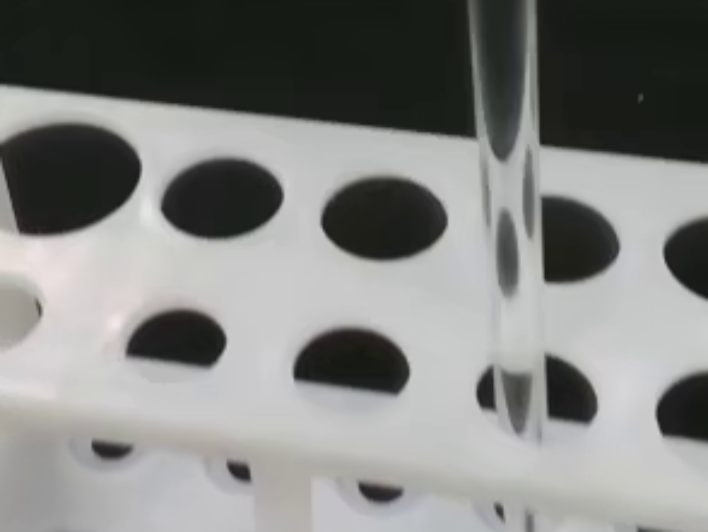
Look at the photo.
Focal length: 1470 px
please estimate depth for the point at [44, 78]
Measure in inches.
It's roughly 16.0 inches from the lens.
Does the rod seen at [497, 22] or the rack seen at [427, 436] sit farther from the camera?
The rack, I'd say.
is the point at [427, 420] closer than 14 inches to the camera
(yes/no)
Yes.
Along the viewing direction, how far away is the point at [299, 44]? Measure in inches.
Roughly 16.3 inches from the viewpoint.
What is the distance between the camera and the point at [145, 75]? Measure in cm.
It's roughly 40.6 centimeters from the lens.
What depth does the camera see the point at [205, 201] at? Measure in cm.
I'd say 26.3 centimeters.
